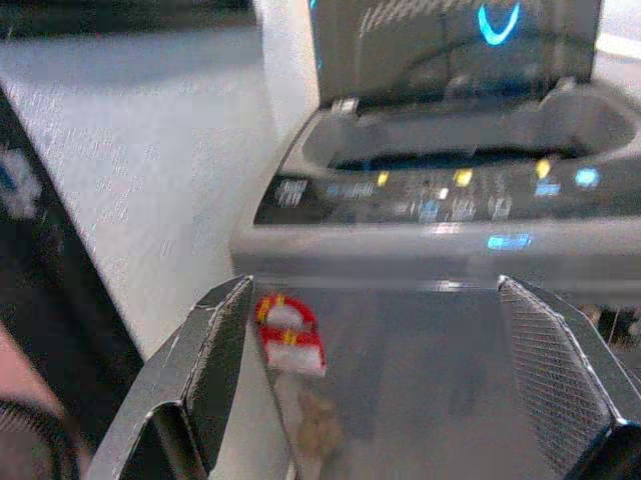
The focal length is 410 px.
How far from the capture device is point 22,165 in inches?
13.86

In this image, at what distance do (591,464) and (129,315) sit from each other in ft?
1.578

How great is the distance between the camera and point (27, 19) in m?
0.342

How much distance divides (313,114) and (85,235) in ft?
1.335

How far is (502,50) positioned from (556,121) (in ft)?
0.468

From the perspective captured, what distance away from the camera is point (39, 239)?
0.389 meters

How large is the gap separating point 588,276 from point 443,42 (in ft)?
1.537

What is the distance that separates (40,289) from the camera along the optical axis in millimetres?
416

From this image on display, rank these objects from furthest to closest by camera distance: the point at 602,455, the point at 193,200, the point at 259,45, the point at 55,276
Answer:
the point at 259,45, the point at 193,200, the point at 55,276, the point at 602,455

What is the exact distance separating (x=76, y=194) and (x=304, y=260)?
23.3cm

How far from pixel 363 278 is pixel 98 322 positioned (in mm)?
295

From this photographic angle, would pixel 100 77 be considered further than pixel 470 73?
No

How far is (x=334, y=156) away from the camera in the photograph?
69.0 centimetres

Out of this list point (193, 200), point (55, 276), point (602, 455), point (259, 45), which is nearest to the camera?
point (602, 455)

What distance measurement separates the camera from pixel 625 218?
355 millimetres

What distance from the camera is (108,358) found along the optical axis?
18.57 inches

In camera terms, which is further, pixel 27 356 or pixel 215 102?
pixel 215 102

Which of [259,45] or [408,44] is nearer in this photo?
[408,44]

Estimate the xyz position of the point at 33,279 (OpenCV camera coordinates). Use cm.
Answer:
(-29.1, 3.8, 41.0)

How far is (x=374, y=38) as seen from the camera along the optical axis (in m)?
0.680

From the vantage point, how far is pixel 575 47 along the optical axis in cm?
63.6

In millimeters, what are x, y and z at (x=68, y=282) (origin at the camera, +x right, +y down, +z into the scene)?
(-261, 42, 419)

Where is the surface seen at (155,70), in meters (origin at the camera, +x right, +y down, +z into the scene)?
(-0.214, -0.217, 0.518)
